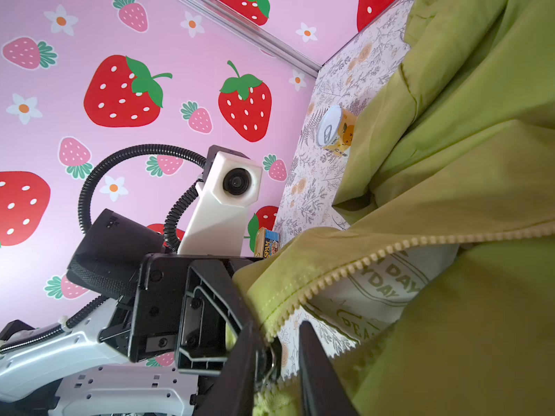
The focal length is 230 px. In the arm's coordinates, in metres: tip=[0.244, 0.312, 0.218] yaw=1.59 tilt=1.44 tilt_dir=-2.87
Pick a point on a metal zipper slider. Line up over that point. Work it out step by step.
Metal zipper slider: pixel (270, 361)
Where the gripper would land: (278, 337)
Offset right in the picture ≈ -0.018 m
Offset up in the picture ≈ -0.003 m
Picture right, in the arm's axes = (cos(yaw), sin(yaw)) = (cos(1.59), sin(1.59)) = (-0.019, 1.000)
Picture up, in the arm's axes = (-sin(yaw), cos(yaw)) = (-1.000, -0.019)
Move = offset right · picture right + offset up · picture up = -0.018 · (-0.019, 1.000) + (-0.003) · (-1.000, -0.019) = (0.003, -0.018) m
New position = tip + move = (0.244, 0.312) + (0.003, -0.018) = (0.247, 0.294) m
Distance to move = √(0.003² + (-0.018)²) = 0.018 m
Lined up before moving (within 0.02 m)? 0.018 < 0.02, so yes
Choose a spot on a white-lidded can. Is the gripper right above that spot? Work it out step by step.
White-lidded can: pixel (335, 129)
Where the gripper would land: (278, 337)
Offset right in the picture ≈ -0.025 m (measured in the arm's xy plane; from this camera angle, the point appears right of the landing spot)
Offset up in the picture ≈ 0.338 m
Picture right, in the arm's axes = (cos(yaw), sin(yaw)) = (cos(1.59), sin(1.59)) = (-0.019, 1.000)
Picture up, in the arm's axes = (-sin(yaw), cos(yaw)) = (-1.000, -0.019)
Move = offset right · picture right + offset up · picture up = -0.025 · (-0.019, 1.000) + 0.338 · (-1.000, -0.019) = (-0.338, -0.031) m
New position = tip + move = (0.244, 0.312) + (-0.338, -0.031) = (-0.094, 0.281) m
Distance to move = √((-0.338)² + (-0.031)²) = 0.339 m
Lined up (within 0.02 m)? 0.339 ≥ 0.02, so no
